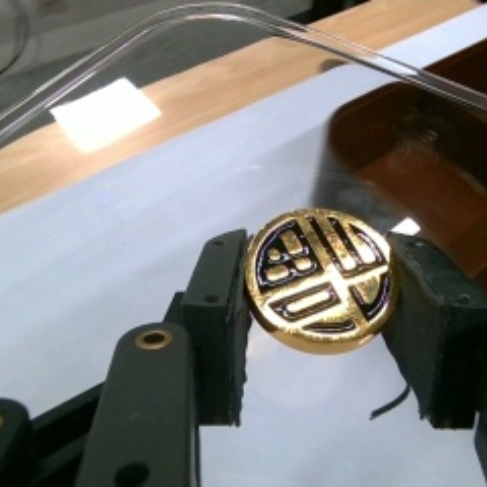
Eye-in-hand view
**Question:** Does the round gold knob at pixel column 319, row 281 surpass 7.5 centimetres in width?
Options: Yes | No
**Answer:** No

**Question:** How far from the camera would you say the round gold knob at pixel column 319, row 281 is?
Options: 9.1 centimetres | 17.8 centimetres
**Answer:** 9.1 centimetres

